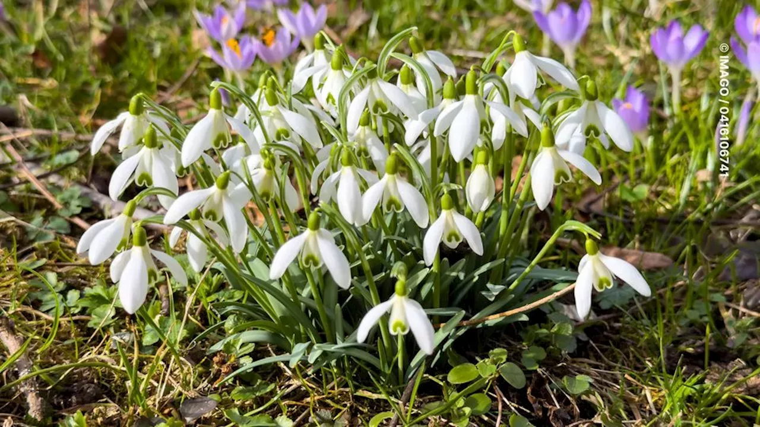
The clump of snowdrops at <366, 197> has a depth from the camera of 404 millimeters.
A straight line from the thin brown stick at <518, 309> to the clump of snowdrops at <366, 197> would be 86 millimeters long.
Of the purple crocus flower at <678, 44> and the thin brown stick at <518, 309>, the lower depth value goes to the thin brown stick.
